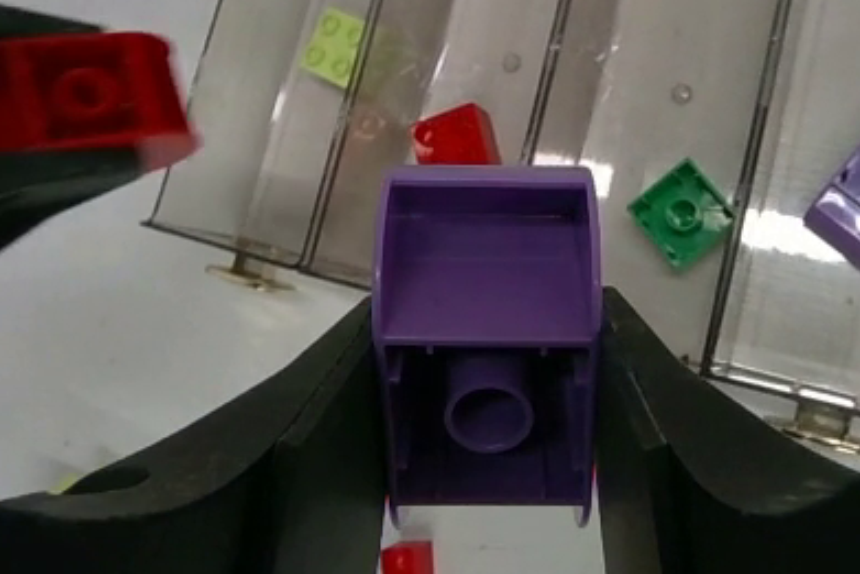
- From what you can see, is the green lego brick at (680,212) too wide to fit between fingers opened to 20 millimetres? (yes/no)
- Yes.
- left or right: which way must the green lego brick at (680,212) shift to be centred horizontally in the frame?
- Left.
